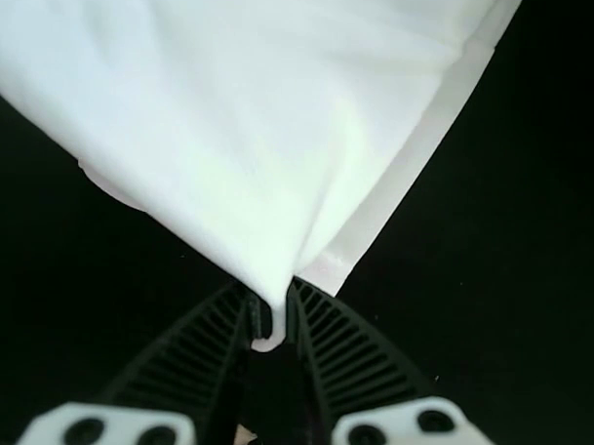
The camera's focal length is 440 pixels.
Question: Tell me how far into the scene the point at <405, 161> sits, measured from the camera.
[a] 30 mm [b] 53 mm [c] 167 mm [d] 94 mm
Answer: c

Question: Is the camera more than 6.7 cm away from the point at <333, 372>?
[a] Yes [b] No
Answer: a

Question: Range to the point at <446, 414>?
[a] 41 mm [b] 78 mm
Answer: b

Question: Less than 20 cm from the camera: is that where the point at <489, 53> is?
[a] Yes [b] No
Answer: a

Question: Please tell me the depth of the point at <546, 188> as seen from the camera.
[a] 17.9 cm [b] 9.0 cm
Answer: a

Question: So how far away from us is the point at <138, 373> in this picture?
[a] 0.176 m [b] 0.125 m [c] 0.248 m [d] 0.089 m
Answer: d

